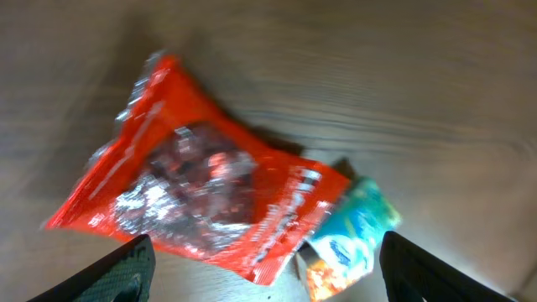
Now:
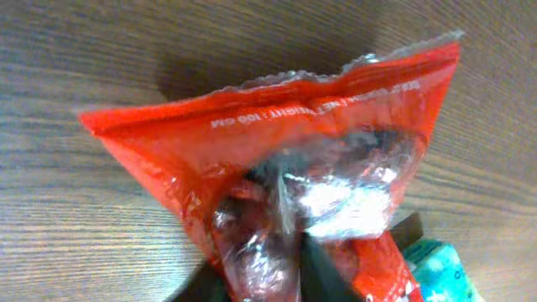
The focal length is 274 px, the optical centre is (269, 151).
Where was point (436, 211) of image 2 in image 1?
[364, 152]
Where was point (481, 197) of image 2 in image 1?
[406, 139]
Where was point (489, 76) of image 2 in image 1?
[379, 44]
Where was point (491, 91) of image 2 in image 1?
[385, 54]
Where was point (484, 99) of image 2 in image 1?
[381, 61]
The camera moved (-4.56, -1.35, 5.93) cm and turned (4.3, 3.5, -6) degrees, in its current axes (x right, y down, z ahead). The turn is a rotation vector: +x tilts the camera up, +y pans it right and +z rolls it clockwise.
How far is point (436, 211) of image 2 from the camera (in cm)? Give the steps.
Match in image 1: (364, 152)
Lens distortion: small
With the camera's turn undone = (364, 152) rotated by (-4.3, -3.5, 6) degrees = (344, 181)
Parallax in x = 344 - 436 = -92 px
Pixels from centre = 344 - 269 = 75 px
Depth = (focal length · move right - pixels from centre · move ahead) / parallax = (274 · (-4.56) - 75 · 5.93) / (-92) = (-1249.44 - 444.75) / (-92) = -1694.19 / (-92) = 18.4 cm
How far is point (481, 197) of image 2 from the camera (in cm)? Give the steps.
Match in image 1: (406, 139)
Lens distortion: small
With the camera's turn undone = (406, 139) rotated by (-4.3, -3.5, 6) degrees = (385, 173)
Parallax in x = 385 - 481 = -96 px
Pixels from centre = 385 - 269 = 116 px
Depth = (focal length · move right - pixels from centre · move ahead) / parallax = (274 · (-4.56) - 116 · 5.93) / (-96) = (-1249.44 - 687.88) / (-96) = -1937.32 / (-96) = 20.2 cm
